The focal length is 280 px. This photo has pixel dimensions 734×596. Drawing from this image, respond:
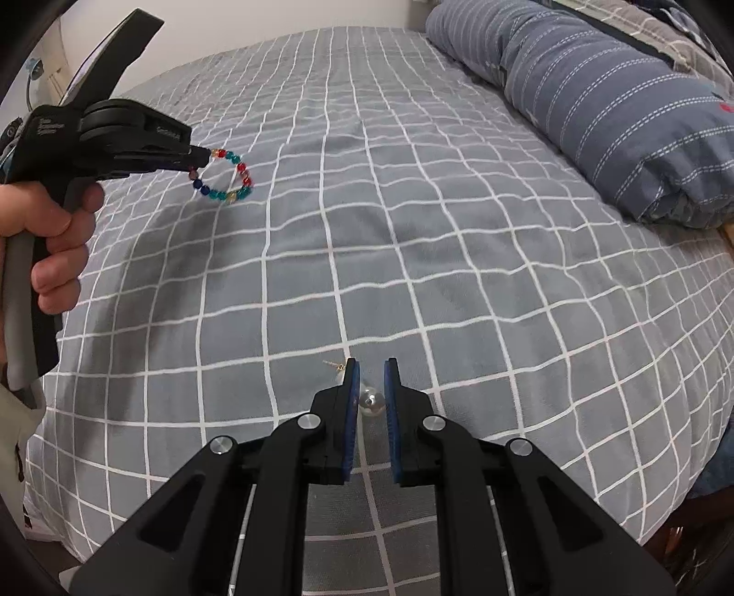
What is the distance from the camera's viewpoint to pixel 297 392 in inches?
5.96

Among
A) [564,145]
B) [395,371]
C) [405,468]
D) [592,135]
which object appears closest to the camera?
[405,468]

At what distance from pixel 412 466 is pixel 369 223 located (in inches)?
6.99

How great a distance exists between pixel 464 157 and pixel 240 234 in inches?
9.24

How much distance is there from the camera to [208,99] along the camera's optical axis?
1.457 ft

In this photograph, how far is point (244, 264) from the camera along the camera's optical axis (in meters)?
0.191

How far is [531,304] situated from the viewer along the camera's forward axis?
17.5cm

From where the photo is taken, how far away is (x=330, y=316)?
0.174m

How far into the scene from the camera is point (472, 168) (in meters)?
0.250

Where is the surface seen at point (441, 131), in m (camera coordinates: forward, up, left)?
(0.309, 0.215, -0.085)

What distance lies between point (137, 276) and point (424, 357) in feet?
0.800

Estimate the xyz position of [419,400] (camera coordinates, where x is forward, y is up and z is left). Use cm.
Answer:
(8.9, -3.4, -1.5)

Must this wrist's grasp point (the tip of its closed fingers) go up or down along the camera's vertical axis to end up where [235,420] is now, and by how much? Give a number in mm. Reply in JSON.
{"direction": "down", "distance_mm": 34}

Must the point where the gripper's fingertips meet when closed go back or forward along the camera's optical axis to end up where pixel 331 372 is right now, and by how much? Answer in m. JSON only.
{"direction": "forward", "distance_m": 0.028}

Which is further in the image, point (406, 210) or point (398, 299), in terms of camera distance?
point (406, 210)

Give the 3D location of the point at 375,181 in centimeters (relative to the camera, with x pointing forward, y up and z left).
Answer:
(23.8, 10.6, -0.1)

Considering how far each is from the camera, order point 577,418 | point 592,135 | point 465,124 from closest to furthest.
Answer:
point 577,418, point 592,135, point 465,124

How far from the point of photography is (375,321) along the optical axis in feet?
0.565

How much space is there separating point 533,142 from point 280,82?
1.720 ft

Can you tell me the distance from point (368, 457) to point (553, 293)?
167 millimetres

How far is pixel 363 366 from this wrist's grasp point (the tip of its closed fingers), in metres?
0.030

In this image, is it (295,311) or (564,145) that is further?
(564,145)

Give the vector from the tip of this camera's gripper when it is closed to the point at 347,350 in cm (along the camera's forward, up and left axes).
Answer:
(3.4, 0.6, 1.7)

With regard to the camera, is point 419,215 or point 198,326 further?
point 419,215

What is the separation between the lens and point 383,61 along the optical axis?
1.724ft

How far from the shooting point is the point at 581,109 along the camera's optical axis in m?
0.208

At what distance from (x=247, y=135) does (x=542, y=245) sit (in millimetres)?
386
